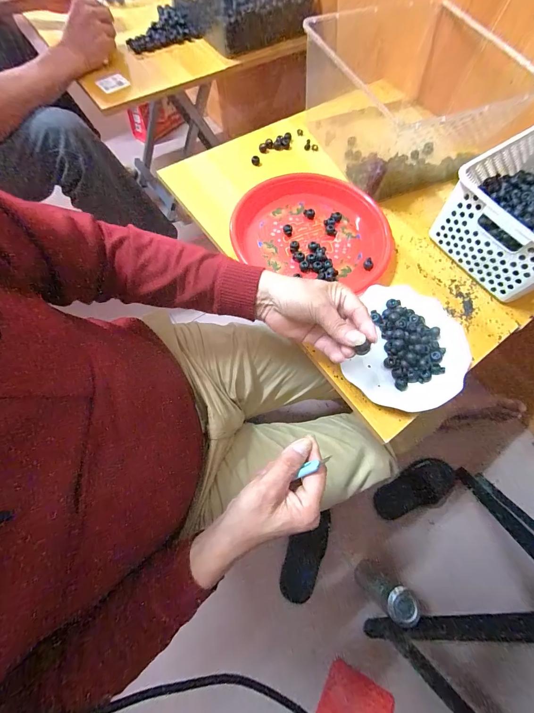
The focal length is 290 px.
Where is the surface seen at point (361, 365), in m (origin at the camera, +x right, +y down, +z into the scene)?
(0.130, 0.012, 0.401)

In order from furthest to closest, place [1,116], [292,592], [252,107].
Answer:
[252,107]
[292,592]
[1,116]

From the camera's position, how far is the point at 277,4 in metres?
0.65

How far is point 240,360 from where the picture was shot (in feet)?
1.51

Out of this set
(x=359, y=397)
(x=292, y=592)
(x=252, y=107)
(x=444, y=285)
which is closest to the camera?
(x=359, y=397)

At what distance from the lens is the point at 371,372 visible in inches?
15.79

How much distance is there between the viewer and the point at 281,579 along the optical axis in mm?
770

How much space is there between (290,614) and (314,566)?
11.5 cm

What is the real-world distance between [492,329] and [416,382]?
167 mm

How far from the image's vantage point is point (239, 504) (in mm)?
283

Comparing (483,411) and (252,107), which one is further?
(252,107)

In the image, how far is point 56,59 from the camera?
574mm

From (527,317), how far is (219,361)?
49.1 cm

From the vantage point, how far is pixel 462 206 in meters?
0.42

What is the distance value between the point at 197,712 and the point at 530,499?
1.17 metres

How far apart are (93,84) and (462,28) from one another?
0.74m

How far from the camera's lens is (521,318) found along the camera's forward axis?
1.506ft

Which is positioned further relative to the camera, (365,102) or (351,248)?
(365,102)

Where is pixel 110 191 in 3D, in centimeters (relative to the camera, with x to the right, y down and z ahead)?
(-34.6, -36.5, 64.5)

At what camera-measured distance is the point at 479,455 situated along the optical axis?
82.8 cm

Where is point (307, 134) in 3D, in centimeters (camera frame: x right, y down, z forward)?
(8.1, -44.6, 58.5)

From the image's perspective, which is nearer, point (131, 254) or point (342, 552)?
point (131, 254)

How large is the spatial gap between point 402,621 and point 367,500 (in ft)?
0.96
